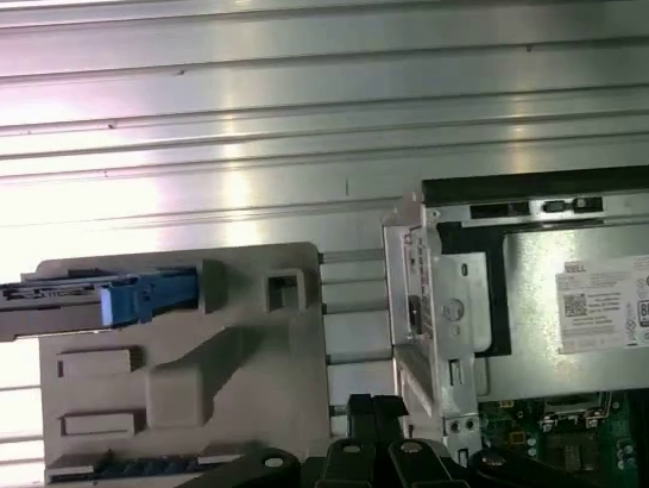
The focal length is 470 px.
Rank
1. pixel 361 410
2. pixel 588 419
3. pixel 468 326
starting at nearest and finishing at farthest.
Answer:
pixel 361 410, pixel 468 326, pixel 588 419

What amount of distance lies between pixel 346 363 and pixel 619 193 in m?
0.231

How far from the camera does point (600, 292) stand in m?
0.212

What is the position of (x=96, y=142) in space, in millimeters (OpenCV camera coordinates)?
(-180, -81, 377)

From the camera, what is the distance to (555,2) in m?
0.369

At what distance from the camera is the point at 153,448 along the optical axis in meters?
0.360

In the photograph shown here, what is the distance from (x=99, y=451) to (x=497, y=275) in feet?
1.054

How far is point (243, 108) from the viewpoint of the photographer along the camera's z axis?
0.374 m

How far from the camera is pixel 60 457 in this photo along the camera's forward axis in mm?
360

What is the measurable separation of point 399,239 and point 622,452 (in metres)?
0.235

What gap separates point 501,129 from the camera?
36.8cm

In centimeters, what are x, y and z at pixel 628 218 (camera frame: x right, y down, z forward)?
(14.1, -1.2, 21.1)

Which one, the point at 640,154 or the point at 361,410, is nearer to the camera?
the point at 361,410

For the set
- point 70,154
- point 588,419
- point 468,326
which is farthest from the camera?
point 70,154

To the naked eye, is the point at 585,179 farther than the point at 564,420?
No

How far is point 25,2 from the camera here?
38.1 centimetres

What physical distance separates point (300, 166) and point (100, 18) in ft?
0.658

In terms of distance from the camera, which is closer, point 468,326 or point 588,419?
point 468,326

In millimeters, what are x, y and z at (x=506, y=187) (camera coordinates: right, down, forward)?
(79, -25, 201)

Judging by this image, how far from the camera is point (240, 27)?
37.5 centimetres

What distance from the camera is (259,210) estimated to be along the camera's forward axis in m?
0.373

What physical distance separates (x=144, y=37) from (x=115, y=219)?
0.483ft

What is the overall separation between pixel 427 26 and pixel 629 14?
0.167 m
